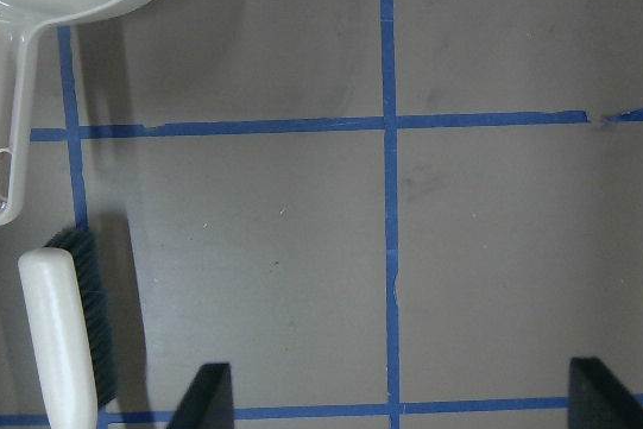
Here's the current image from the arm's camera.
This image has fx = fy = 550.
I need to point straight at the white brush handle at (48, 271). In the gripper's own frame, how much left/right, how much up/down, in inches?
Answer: It's 9.1 in left and 1.3 in down.
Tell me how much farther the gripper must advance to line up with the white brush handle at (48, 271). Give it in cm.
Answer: Close to 22.1 cm.
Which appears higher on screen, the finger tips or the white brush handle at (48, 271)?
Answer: In the photo, the white brush handle at (48, 271) appears higher than the finger tips.
